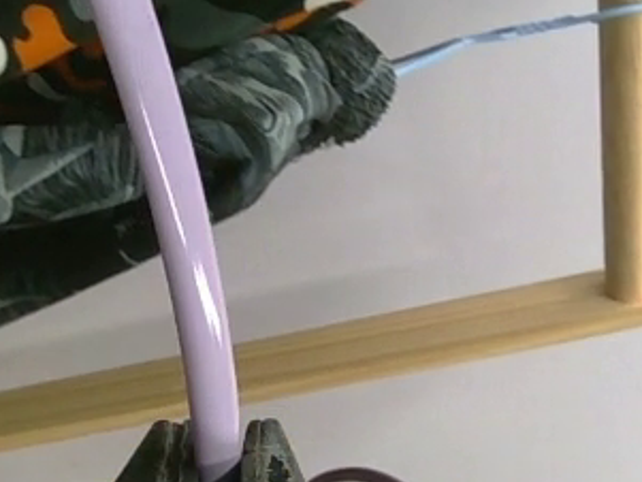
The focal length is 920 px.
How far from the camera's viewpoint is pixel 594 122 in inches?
30.02

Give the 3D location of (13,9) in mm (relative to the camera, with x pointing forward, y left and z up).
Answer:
(262, 89, 67)

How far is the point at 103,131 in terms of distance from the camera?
299 millimetres

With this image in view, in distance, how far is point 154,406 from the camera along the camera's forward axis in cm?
62.3

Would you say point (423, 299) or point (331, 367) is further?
point (423, 299)

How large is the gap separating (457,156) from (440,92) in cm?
5.5

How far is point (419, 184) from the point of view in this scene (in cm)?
77.5

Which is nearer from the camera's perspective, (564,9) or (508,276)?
(564,9)

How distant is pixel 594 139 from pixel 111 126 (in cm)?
55.1

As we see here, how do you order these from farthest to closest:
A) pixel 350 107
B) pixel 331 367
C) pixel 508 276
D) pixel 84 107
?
pixel 508 276
pixel 331 367
pixel 350 107
pixel 84 107

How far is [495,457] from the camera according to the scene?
32.55 inches

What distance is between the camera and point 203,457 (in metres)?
0.116

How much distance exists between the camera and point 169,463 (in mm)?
114

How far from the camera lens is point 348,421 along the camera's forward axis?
80.9cm

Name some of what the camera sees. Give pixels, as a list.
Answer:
- lilac hanger (178, 188)

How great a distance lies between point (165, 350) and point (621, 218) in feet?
1.381

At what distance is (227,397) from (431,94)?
26.19 inches

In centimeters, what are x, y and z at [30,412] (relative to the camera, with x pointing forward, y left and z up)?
(64.4, 20.9, -12.3)
